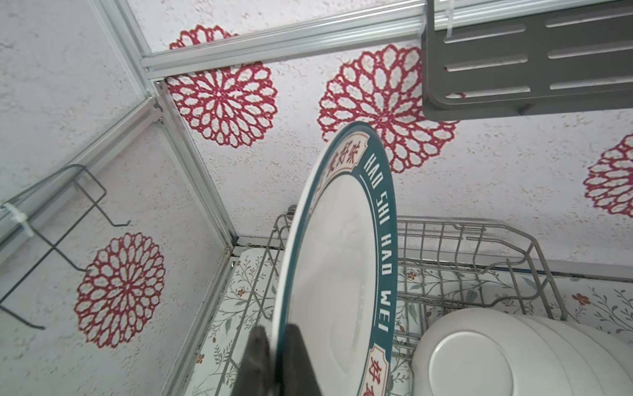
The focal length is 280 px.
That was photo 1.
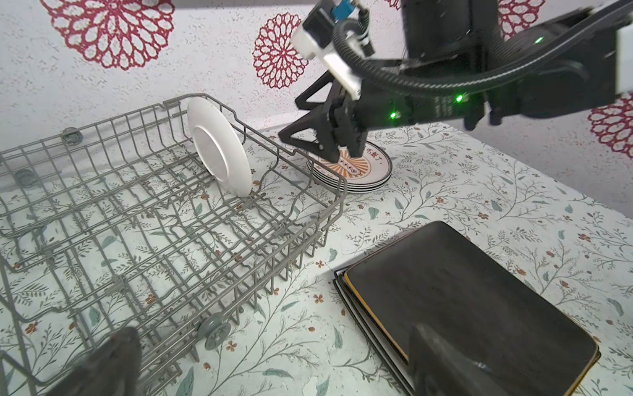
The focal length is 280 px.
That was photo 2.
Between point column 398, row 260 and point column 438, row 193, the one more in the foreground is point column 398, row 260.
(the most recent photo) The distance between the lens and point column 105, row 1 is 43.1cm.
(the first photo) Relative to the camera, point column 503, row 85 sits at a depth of 30.3cm.
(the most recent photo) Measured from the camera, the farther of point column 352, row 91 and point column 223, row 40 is point column 223, row 40.
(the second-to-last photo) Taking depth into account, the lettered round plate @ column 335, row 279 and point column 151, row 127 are 46.5cm apart.
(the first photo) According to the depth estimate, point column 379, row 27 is 34.2cm from the camera.
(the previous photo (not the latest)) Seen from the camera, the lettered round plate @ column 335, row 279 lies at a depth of 16.7cm.
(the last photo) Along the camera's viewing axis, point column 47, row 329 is 31.1cm out.
